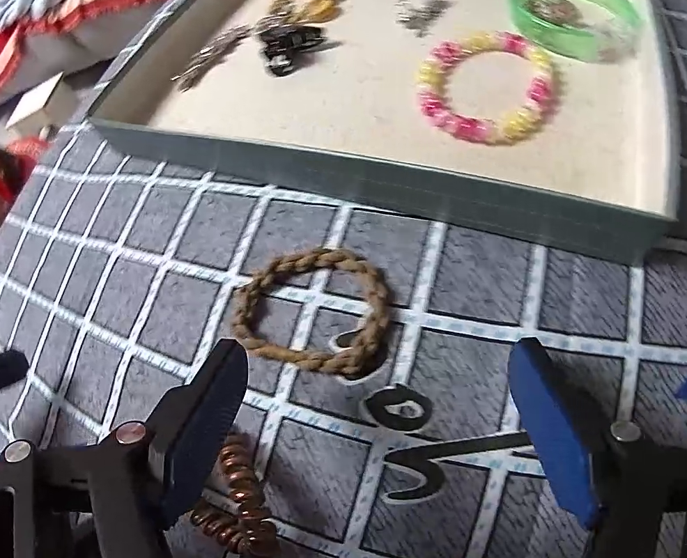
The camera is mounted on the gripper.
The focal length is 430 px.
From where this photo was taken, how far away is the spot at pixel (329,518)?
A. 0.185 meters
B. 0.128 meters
B
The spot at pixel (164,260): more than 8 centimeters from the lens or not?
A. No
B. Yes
B
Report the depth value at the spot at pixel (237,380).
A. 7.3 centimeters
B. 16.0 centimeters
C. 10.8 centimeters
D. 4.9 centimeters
C
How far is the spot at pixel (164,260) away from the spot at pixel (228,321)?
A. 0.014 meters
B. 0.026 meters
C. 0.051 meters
C
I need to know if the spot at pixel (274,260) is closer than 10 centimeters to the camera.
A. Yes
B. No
B
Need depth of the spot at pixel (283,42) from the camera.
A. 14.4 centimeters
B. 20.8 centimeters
B
